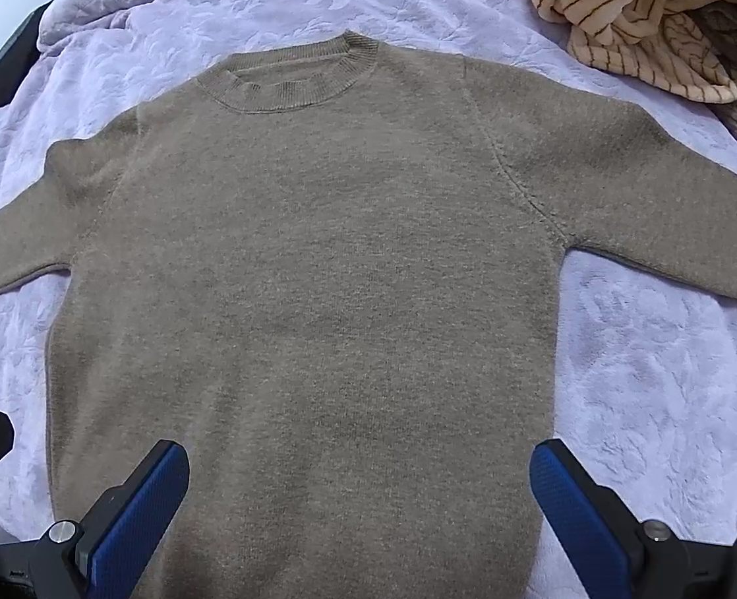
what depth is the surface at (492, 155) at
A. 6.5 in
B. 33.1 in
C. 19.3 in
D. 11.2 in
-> D
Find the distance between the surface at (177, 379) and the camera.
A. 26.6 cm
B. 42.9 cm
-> A
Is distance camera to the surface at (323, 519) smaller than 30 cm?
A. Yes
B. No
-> A
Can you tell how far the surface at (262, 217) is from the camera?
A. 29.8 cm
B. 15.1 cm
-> A
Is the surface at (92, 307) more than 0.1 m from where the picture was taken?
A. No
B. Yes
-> B
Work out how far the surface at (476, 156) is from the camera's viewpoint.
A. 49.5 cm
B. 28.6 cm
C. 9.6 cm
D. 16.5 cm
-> B
